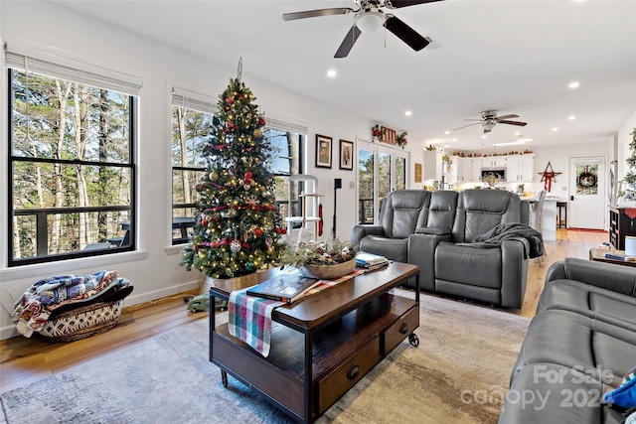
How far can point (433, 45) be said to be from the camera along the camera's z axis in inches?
107

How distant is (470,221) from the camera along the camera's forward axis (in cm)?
363

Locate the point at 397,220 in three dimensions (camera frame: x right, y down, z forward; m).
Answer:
(1.07, 0.12, 4.12)

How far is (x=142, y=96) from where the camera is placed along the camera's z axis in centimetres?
302

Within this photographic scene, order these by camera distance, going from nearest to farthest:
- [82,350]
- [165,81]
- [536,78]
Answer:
[82,350]
[165,81]
[536,78]

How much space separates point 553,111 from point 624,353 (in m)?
5.93

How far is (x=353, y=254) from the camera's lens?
2016 millimetres

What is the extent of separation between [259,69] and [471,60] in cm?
249

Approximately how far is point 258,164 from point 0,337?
240 centimetres

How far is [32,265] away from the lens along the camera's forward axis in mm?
2436

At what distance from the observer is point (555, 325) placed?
1.32m

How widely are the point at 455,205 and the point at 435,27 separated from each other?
78.5 inches

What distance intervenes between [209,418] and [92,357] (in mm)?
1120

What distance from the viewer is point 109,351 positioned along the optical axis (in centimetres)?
212

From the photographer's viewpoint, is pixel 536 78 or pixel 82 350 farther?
pixel 536 78

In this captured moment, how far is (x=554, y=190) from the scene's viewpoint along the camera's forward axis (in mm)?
9359

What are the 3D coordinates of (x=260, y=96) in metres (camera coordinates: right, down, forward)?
(-0.78, -1.57, 4.18)

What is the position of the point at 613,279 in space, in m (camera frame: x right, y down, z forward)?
(1.73, 0.40, 1.80)

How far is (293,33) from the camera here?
116 inches

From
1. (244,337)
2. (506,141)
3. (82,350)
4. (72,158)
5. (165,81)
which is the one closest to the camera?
(244,337)

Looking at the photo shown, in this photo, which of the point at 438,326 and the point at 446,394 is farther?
the point at 438,326

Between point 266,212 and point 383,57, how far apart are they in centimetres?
217

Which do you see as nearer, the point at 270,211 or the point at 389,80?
the point at 270,211
